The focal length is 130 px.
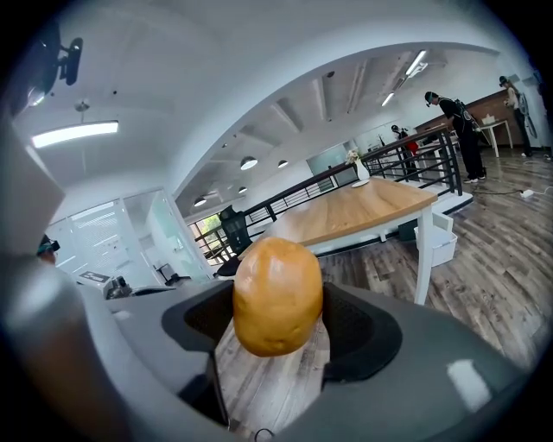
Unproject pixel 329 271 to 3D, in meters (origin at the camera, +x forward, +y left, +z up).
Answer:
(1.305, -0.558, -0.568)

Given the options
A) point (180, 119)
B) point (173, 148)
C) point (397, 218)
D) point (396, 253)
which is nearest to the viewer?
point (397, 218)

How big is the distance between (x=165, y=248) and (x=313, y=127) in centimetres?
824.6

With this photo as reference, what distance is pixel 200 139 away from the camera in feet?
6.170

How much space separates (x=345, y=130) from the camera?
214.74 inches

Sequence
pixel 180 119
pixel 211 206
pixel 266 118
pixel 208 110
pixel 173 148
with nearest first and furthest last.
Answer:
pixel 208 110 → pixel 180 119 → pixel 173 148 → pixel 266 118 → pixel 211 206

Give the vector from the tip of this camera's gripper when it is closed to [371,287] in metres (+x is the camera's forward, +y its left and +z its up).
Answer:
(0.742, -0.764, -0.503)

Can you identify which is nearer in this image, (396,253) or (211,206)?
(396,253)

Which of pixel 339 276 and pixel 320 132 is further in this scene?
pixel 320 132

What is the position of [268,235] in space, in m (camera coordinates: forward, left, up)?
(0.916, 0.070, -0.114)

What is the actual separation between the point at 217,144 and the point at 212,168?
433.4 cm

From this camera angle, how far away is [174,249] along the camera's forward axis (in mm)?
2962

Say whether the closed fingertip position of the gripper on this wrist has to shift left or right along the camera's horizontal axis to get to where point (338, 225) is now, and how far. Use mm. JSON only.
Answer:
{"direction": "right", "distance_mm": 262}

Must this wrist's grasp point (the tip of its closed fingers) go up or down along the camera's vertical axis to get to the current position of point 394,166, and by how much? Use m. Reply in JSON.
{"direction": "up", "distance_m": 0.643}

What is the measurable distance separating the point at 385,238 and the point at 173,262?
17.739 feet

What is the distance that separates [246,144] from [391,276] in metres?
6.231

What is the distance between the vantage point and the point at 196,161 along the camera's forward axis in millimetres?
2029

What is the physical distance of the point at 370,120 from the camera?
4735mm

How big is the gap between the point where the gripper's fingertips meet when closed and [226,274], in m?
1.611

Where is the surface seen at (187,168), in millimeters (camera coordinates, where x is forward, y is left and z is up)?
(2190, 1805, 1002)

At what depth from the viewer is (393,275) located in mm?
813

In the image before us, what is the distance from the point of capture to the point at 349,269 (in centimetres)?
117.4

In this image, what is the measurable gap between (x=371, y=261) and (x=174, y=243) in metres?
4.015

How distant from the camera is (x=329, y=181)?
6516mm

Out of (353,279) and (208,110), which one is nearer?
(353,279)

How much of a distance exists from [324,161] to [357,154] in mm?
6648

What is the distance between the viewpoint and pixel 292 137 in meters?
6.429
